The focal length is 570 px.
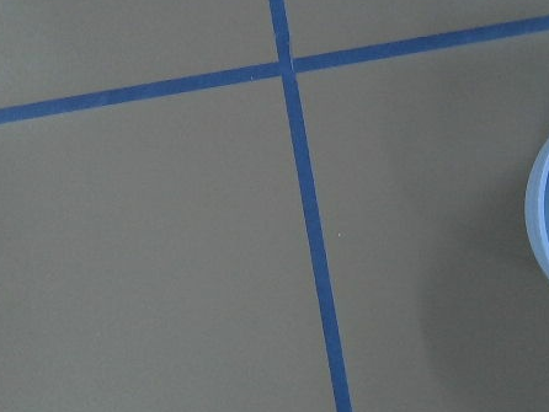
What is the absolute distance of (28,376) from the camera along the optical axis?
15.07 inches

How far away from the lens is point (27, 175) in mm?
384

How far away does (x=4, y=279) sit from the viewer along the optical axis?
0.383 meters

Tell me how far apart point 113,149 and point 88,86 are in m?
0.046

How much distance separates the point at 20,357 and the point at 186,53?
231 mm

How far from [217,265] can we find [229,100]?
0.111 metres

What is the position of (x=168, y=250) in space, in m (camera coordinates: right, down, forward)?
(-0.071, 0.030, 0.382)

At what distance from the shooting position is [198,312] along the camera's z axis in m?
0.381

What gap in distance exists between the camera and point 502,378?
378 millimetres

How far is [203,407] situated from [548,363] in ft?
0.757

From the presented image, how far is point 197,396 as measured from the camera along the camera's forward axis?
14.99 inches

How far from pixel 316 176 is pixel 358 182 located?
28mm

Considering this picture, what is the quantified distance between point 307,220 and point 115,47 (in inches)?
6.83

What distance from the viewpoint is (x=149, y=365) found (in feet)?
1.252

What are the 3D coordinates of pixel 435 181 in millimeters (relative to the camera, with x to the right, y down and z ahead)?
(107, -16, 380)

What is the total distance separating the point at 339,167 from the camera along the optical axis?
0.381 meters

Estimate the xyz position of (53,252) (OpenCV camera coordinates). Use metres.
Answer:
(-0.148, 0.031, 0.383)

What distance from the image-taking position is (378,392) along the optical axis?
37.9cm
